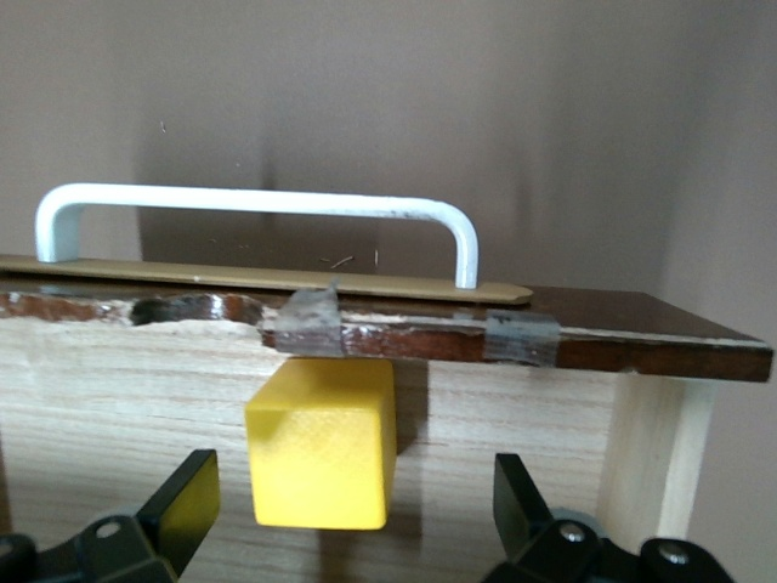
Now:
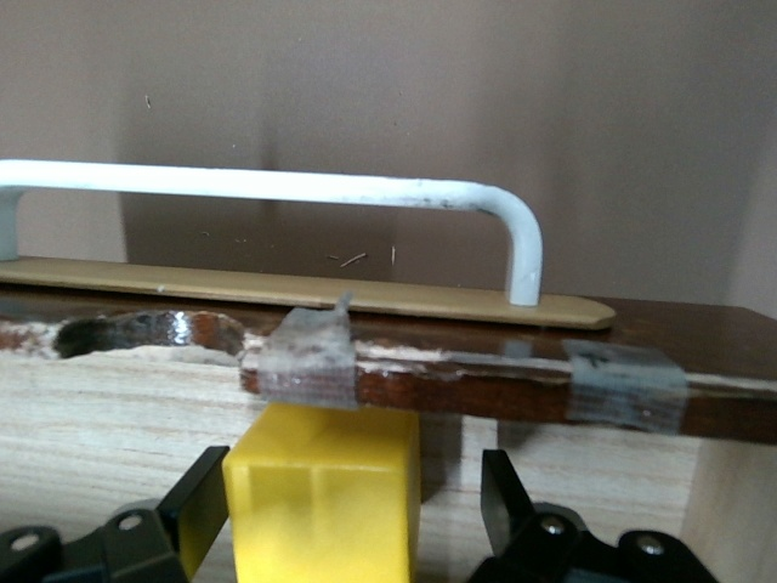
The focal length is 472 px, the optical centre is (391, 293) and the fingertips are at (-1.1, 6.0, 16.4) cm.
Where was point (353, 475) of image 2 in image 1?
[341, 415]
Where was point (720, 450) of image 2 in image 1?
[624, 401]
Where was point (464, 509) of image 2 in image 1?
[432, 459]
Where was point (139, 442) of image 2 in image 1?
[166, 410]
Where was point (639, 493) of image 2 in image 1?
[569, 442]
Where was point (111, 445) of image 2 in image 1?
[143, 413]
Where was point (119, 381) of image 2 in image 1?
[151, 360]
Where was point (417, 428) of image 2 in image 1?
[391, 388]
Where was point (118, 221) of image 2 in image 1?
[136, 230]
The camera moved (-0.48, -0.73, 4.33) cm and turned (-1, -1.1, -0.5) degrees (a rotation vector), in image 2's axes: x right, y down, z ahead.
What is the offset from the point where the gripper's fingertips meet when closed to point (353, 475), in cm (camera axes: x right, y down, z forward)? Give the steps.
Same point in image 1: (341, 415)
Lens distortion: small
With the camera's turn undone = (341, 415) rotated by (1, 1.1, 0.5) degrees = (349, 406)
Disparity in y = 406 − 475 = -69 px
Pixels from centre = 406 − 293 = 113 px
Depth = (focal length × move down − pixels from centre × move ahead) / disparity = (472 × (-0.73) − 113 × 4.33) / (-69) = (-344.56 − 489.29) / (-69) = -833.85 / (-69) = 12.1 cm
Right of the camera = (x − centre x) × depth / focal length = (353 − 391) × 12.1 / 472 = -1.0 cm
Down from the camera = (y − centre y) × depth / focal length = (475 − 293) × 12.1 / 472 = 4.7 cm
Offset = (right, down, depth) − fingertips = (-1.0, 4.7, 12.1) − (-1.1, 6.0, 16.4) = (0.1, -1.3, -4.3) cm
Between the fingers? maybe
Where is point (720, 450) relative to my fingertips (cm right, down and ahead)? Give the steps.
Same point in image 1: (624, 401)
Lens distortion: small
With the camera's turn undone = (624, 401) rotated by (1, 1.1, 0.5) degrees = (634, 395)
Disparity in x = 634 − 720 = -86 px
Pixels from centre = 634 − 391 = 243 px
Depth = (focal length × move right − pixels from centre × move ahead) / disparity = (472 × (-0.48) − 243 × 4.33) / (-86) = (-226.56 − 1052.19) / (-86) = -1278.75 / (-86) = 14.9 cm
Right of the camera = (x − centre x) × depth / focal length = (720 − 391) × 14.9 / 472 = 10.4 cm
Down from the camera = (y − centre y) × depth / focal length = (450 − 293) × 14.9 / 472 = 5.0 cm
Offset = (right, down, depth) − fingertips = (10.4, 5.0, 14.9) − (-1.1, 6.0, 16.4) = (11.5, -1.0, -1.5) cm
Between the fingers? no
